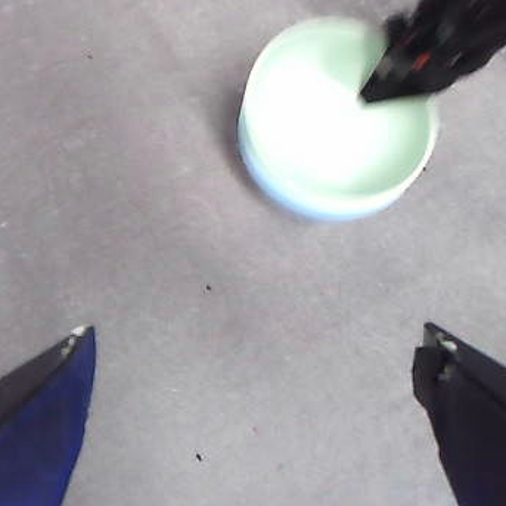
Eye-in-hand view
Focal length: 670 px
Question: Exercise: find the lateral displacement from the fingertips to the pale green bowl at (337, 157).
Options: right: 6.0 cm | left: 6.0 cm
Answer: right: 6.0 cm

Question: Determine if the end effector, advanced 90 cm along its pointing direction, would still be short of the pale green bowl.
Options: Yes | No
Answer: No

